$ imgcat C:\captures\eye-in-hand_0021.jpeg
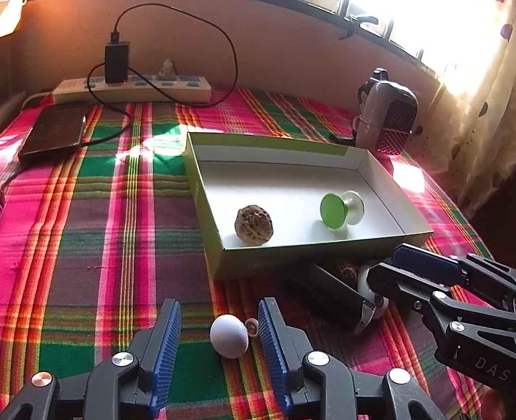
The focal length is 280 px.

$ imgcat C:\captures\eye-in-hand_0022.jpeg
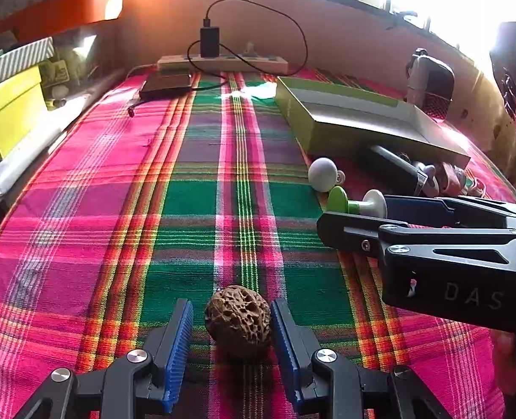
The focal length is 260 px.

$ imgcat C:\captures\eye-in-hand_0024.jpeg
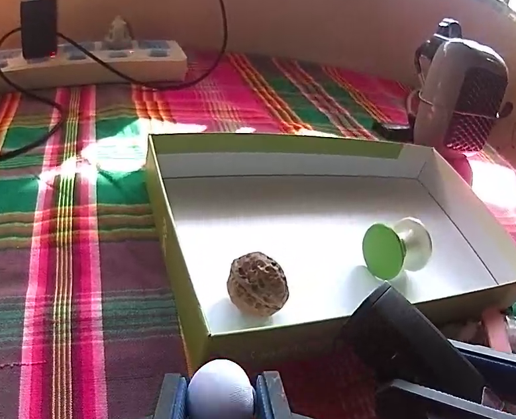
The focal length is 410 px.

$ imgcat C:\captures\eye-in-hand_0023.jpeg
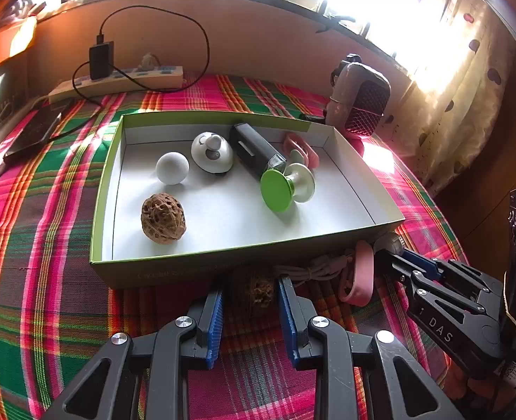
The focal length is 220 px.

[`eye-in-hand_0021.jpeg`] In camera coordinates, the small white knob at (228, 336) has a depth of 13.5 centimetres.
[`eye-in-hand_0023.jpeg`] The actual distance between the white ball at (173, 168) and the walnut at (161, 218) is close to 5.3 centimetres.
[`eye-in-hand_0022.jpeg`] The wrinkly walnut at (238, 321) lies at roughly 9.5 centimetres from the camera.
